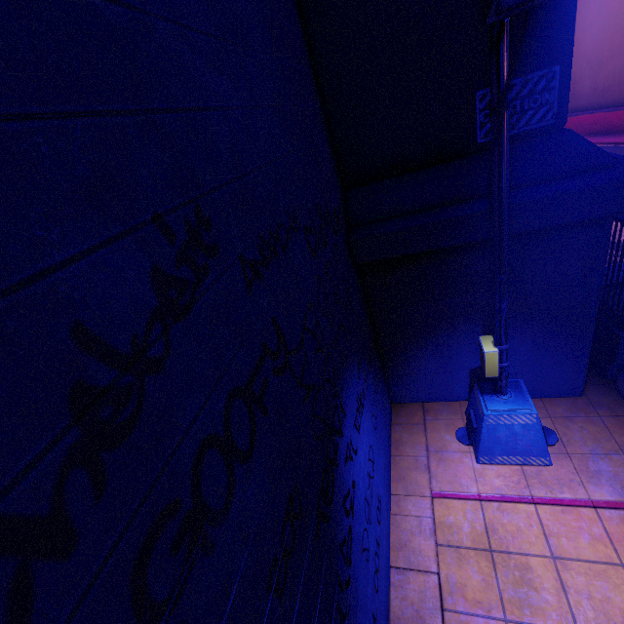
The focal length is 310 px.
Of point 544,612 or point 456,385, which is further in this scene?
point 456,385

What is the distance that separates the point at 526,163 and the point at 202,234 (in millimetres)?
4499

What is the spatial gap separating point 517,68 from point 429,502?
6.12m

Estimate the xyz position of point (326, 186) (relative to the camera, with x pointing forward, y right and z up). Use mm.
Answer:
(3975, 180, 1596)

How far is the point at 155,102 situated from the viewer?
4.44ft

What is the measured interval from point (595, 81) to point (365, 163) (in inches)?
982

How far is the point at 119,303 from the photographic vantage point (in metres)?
1.06

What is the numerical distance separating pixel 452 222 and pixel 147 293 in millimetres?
4127

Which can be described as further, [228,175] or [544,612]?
[544,612]

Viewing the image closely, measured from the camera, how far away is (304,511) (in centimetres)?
216

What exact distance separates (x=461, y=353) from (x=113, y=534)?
5797mm

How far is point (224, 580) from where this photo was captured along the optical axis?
1.35 meters

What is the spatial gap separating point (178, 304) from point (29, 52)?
872 mm

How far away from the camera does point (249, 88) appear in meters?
2.25

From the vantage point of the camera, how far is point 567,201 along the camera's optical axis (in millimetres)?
3812

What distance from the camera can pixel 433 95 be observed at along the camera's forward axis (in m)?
4.09

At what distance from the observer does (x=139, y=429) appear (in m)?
1.07

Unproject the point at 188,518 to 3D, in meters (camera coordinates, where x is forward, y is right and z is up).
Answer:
(1.21, -0.48, -0.80)

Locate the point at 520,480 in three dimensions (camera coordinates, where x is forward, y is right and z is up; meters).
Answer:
(4.82, 3.22, -2.60)

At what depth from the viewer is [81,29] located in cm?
107

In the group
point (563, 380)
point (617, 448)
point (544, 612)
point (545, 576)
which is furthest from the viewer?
point (563, 380)

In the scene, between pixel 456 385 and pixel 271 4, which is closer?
pixel 271 4

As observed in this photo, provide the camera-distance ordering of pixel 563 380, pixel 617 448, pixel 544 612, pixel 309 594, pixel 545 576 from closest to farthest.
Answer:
pixel 309 594 < pixel 544 612 < pixel 545 576 < pixel 617 448 < pixel 563 380
